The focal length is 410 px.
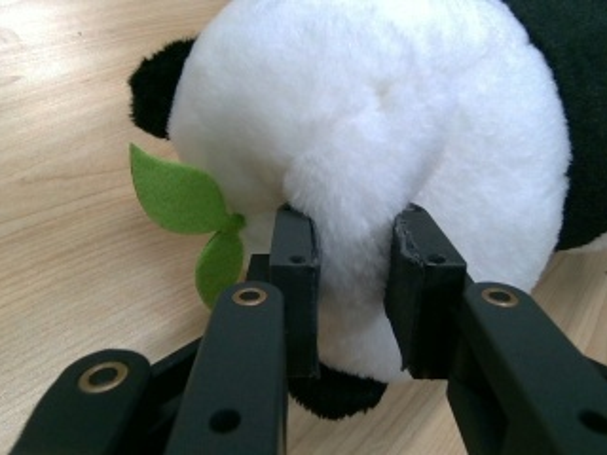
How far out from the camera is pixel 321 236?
3.81 inches

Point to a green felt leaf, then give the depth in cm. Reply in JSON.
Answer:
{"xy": [181, 194], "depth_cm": 11.1}

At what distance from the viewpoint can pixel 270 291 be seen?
73 mm

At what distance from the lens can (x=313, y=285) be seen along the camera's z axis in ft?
0.255

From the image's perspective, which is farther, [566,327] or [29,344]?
[566,327]

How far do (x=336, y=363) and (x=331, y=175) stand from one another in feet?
0.184

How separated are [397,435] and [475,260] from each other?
80mm

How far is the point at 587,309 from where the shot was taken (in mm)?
214

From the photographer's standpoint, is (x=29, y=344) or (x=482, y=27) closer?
(x=482, y=27)

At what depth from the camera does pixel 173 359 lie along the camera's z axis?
0.071 m

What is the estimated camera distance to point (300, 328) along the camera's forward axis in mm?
80

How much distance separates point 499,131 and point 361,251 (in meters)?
0.054

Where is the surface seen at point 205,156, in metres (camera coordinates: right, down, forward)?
(-0.029, -0.021, 0.122)

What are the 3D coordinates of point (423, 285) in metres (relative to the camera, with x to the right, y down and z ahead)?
(0.022, 0.011, 0.075)

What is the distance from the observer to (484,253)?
0.116 metres

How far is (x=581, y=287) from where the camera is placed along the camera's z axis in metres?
0.222

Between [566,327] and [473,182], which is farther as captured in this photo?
[566,327]

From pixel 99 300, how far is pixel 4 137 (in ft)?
0.286
